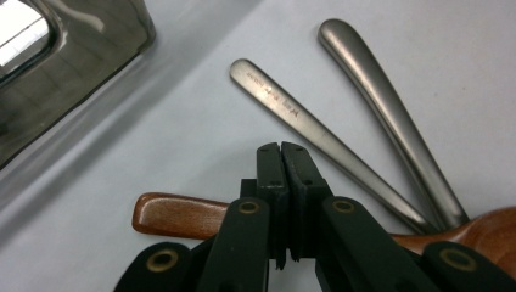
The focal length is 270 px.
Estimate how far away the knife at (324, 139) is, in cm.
11.5
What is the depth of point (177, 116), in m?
0.116
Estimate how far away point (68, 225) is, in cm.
10.1
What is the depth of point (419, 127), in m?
0.122
